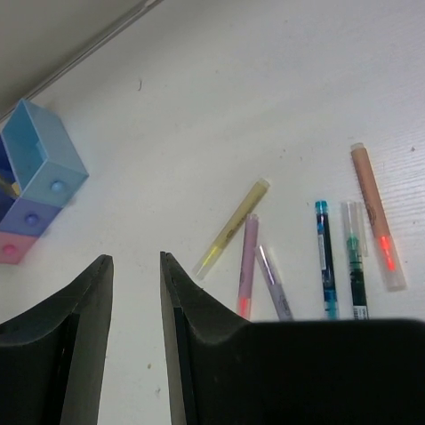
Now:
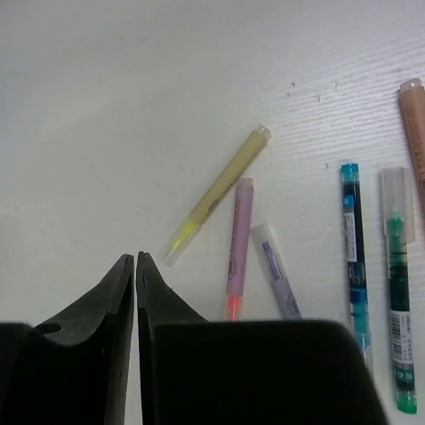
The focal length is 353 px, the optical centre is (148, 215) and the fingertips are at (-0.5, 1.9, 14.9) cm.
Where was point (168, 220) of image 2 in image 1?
[201, 246]
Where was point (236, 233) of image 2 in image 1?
[245, 252]
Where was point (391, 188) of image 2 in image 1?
[349, 217]
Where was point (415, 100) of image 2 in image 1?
[359, 156]
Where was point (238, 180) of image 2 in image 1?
[247, 216]
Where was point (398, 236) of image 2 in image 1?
[355, 250]
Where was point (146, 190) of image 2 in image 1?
[187, 226]
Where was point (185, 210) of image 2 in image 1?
[212, 238]
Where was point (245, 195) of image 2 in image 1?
[251, 225]
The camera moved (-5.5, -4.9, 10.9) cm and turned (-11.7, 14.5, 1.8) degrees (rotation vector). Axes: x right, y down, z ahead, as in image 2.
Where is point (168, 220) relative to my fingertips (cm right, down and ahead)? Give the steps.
Match in image 1: (201, 246)
Lens distortion: small
With the camera's turn undone = (201, 246) rotated by (11.7, -14.5, -1.8) degrees = (111, 173)
Parallax in x = 111 - 168 = -57 px
Pixels from centre = 111 - 148 = -37 px
Depth = (focal length * move right - pixels from centre * move ahead) / parallax = (353 * (-5.5) - (-37) * 10.9) / (-57) = (-1941.5 - (-403.3)) / (-57) = -1538.2 / (-57) = 27.0 cm
Right of the camera = (x - centre x) * depth / focal length = (168 - 148) * 27.0 / 353 = 1.5 cm
Down from the camera = (y - centre y) * depth / focal length = (220 - 215) * 27.0 / 353 = 0.4 cm
Offset = (right, down, depth) - fingertips = (1.5, 0.4, 27.0) - (-0.5, 1.9, 14.9) = (2.0, -1.5, 12.1) cm
Is that point where the fingertips would close? no
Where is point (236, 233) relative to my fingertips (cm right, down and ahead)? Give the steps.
Match in image 1: (245, 252)
Lens distortion: small
With the camera's turn undone = (245, 252) rotated by (11.7, -14.5, -1.8) degrees = (153, 178)
Parallax in x = 153 - 236 = -83 px
Pixels from centre = 153 - 148 = 5 px
Depth = (focal length * move right - pixels from centre * move ahead) / parallax = (353 * (-5.5) - 5 * 10.9) / (-83) = (-1941.5 - 54.5) / (-83) = -1996 / (-83) = 24.0 cm
Right of the camera = (x - centre x) * depth / focal length = (236 - 148) * 24.0 / 353 = 6.0 cm
Down from the camera = (y - centre y) * depth / focal length = (233 - 215) * 24.0 / 353 = 1.2 cm
Offset = (right, down, depth) - fingertips = (6.0, 1.2, 24.0) - (-0.5, 1.9, 14.9) = (6.5, -0.7, 9.1) cm
Is that point where the fingertips would close? no
